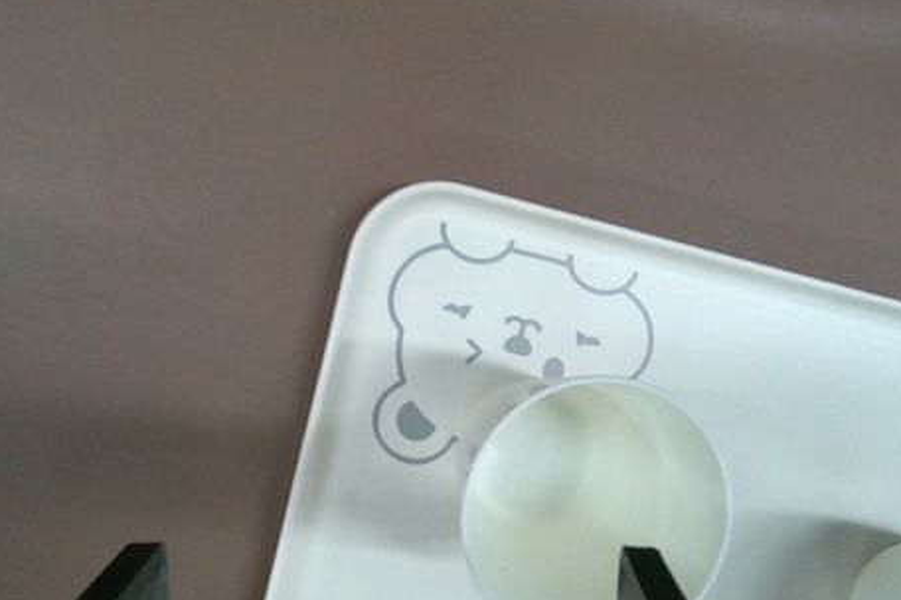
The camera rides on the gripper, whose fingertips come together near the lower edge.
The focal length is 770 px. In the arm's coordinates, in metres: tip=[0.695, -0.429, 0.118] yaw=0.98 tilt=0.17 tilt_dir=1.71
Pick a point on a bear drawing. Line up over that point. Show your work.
Bear drawing: pixel (520, 326)
Spot straight below the gripper: (373, 476)
Error right in the image ≈ 0.056 m
Error up in the image ≈ 0.055 m
Image right, in the arm's axes = (cos(yaw), sin(yaw)) = (cos(0.98), sin(0.98)) = (0.557, 0.830)
Image up, in the arm's axes = (-sin(yaw), cos(yaw)) = (-0.830, 0.557)
Move = error right × image right + error up × image up = 0.056 × (0.557, 0.830) + 0.055 × (-0.830, 0.557) = (-0.014, 0.077) m
Target = tip + move = (0.695, -0.429) + (-0.014, 0.077) = (0.681, -0.352) m
Length of the move = √((-0.014)² + 0.077²) = 0.078 m
Lined up before moving (within 0.02 m)? 0.078 ≥ 0.02, so no
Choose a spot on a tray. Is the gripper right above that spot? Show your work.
Tray: pixel (830, 360)
Spot straight below the gripper: (373, 476)
Error right in the image ≈ 0.183 m
Error up in the image ≈ 0.038 m
Image right, in the arm's axes = (cos(yaw), sin(yaw)) = (cos(0.98), sin(0.98)) = (0.557, 0.830)
Image up, in the arm's axes = (-sin(yaw), cos(yaw)) = (-0.830, 0.557)
Move = error right × image right + error up × image up = 0.183 × (0.557, 0.830) + 0.038 × (-0.830, 0.557) = (0.070, 0.173) m
Target = tip + move = (0.695, -0.429) + (0.070, 0.173) = (0.765, -0.256) m
Length of the move = √(0.070² + 0.173²) = 0.187 m
Lined up (within 0.02 m)? 0.187 ≥ 0.02, so no
